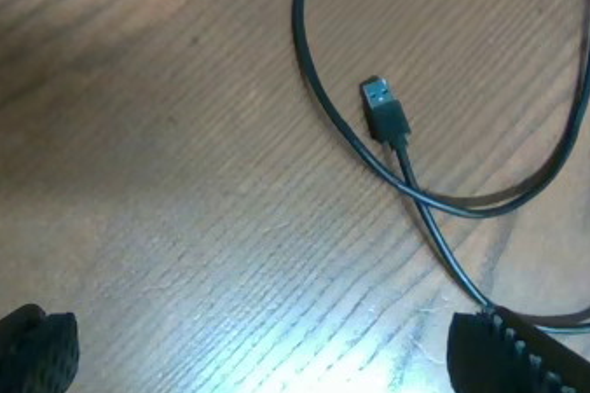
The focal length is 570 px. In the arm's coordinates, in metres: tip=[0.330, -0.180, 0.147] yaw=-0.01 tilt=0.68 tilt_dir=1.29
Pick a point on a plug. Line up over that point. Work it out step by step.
Plug: at (388, 121)
Going straight down, the gripper lands at: (185, 285)
Offset right in the image ~ 0.090 m
Offset up in the image ~ 0.075 m
Image right, in the arm's axes = (cos(yaw), sin(yaw)) = (cos(-0.01), sin(-0.01)) = (1.000, -0.010)
Image up, in the arm's axes = (-sin(yaw), cos(yaw)) = (0.010, 1.000)
Move = offset right * image right + offset up * image up = 0.090 * (1.000, -0.010) + 0.075 * (0.010, 1.000) = (0.091, 0.074) m
New position = tip + move = (0.330, -0.180) + (0.091, 0.074) = (0.421, -0.106) m
Distance to move = sqrt(0.091**2 + 0.074**2) = 0.117 m
Lined up already (within 0.02 m)? 0.117 >= 0.02, so no
